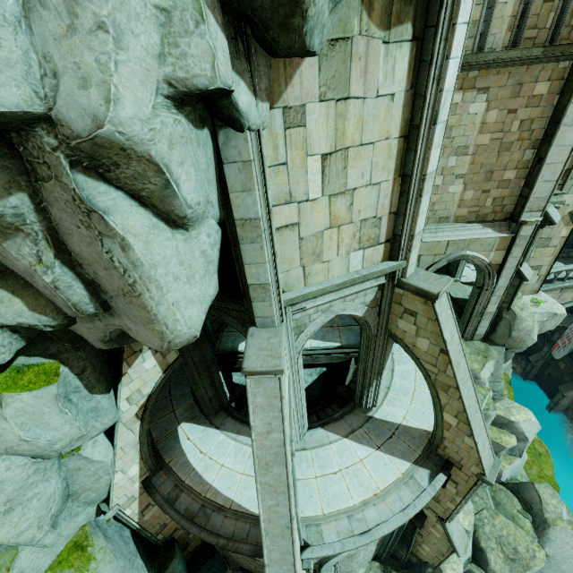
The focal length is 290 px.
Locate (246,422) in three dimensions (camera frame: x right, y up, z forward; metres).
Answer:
(-1.64, -5.57, 11.77)

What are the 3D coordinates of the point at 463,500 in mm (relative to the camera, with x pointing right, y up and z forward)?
(6374, -7730, 10328)

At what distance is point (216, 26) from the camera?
3.05 metres

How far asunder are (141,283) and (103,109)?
2.19 meters

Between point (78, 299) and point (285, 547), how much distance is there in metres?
7.17

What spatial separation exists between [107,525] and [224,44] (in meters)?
15.0

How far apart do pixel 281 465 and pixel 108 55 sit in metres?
7.35

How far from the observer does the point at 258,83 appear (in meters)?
4.14

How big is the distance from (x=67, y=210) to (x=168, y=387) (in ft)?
38.4

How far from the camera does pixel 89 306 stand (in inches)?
190

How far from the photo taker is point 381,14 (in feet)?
15.0

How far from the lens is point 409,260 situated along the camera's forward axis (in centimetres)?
746

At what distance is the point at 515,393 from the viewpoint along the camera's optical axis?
27.9m

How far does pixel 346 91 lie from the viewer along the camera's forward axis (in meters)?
4.98

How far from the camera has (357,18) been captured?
446 centimetres

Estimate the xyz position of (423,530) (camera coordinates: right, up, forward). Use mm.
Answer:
(6611, -11736, 13781)

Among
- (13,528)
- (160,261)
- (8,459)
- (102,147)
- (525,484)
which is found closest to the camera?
(102,147)

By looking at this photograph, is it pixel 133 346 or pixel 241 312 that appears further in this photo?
pixel 133 346

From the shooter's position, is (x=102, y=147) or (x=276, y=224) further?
(x=276, y=224)

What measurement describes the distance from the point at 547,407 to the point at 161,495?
32525mm

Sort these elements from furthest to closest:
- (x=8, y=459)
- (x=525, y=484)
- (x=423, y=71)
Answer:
(x=525, y=484) → (x=8, y=459) → (x=423, y=71)

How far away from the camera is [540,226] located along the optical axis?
36.1 ft

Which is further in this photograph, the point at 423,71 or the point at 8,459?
the point at 8,459
